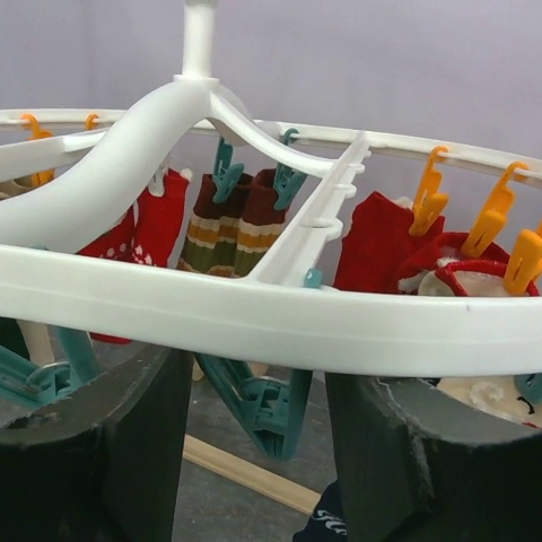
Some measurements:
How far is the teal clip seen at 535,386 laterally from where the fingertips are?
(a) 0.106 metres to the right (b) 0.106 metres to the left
a

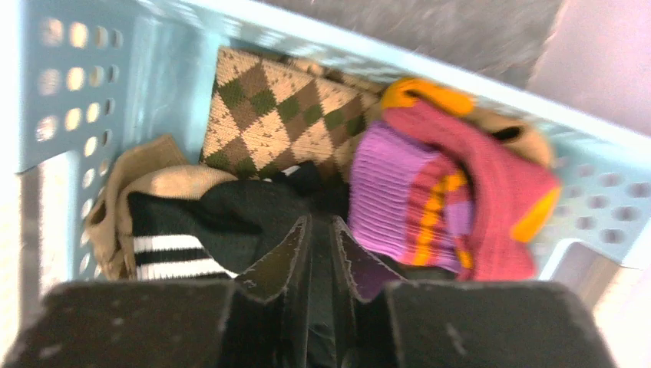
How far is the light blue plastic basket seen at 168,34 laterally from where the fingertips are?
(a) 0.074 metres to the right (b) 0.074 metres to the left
b

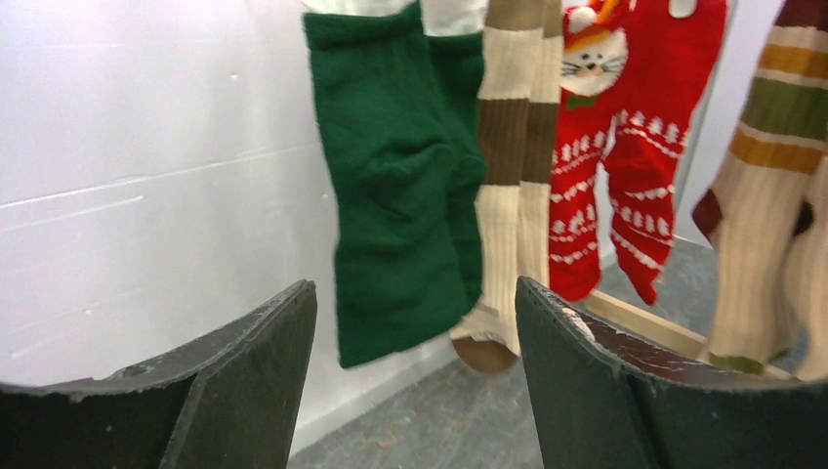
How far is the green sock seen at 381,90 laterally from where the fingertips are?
0.015 metres to the left.

